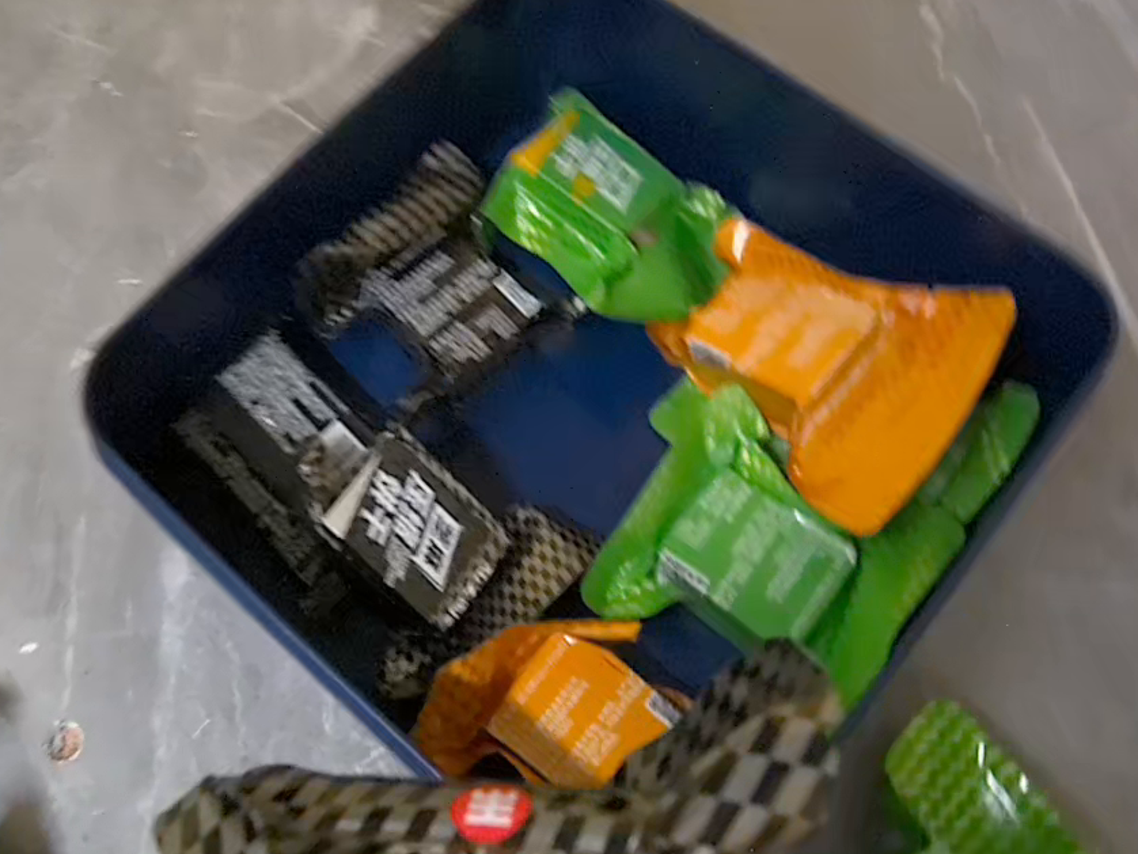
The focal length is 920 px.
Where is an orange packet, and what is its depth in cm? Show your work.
Pixel: (868, 380)
Opposite edges: (732, 275), (956, 432)
Apparent size = sqrt((956 - 732)^2 + (432 - 275)^2) = 274 px
Real size ≈ 6.9 cm
Depth = focal length * real size / apparent size = 920 * 6.9 / 274 = 23.2 cm
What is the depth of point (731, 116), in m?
0.254
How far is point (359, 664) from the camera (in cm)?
24.6
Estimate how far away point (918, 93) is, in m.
0.309
